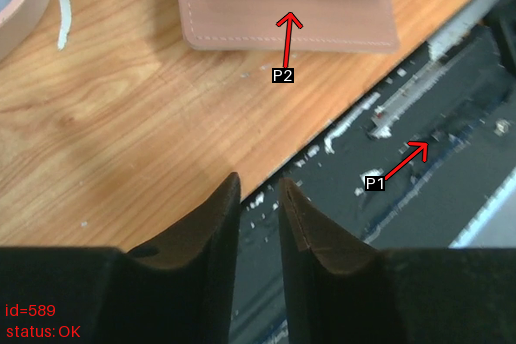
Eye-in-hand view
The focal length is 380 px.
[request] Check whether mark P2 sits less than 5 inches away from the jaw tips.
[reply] yes
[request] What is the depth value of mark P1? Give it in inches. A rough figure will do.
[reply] 9 inches
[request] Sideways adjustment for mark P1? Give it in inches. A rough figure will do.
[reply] right by 4 inches
